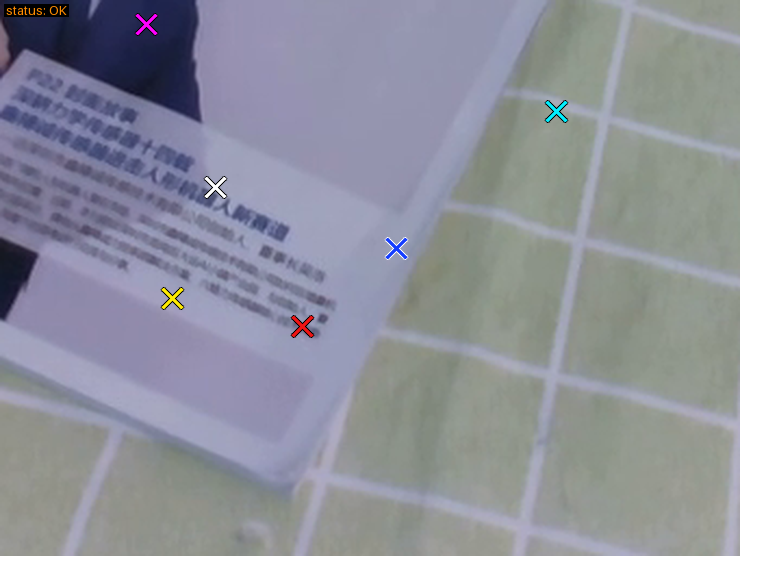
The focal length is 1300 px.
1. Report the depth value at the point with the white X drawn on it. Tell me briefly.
330 mm from the camera.
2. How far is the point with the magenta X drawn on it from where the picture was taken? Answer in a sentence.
That's 351 mm.
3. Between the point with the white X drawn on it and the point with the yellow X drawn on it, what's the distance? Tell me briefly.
Estimated: 32 mm.
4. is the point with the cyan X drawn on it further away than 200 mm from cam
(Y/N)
Y
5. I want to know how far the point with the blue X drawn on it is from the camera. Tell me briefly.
About 330 mm.
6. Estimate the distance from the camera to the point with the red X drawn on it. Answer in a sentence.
That's 317 mm.
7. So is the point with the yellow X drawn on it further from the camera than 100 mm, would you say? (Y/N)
Y
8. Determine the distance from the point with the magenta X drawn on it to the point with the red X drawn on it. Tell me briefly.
About 97 mm.
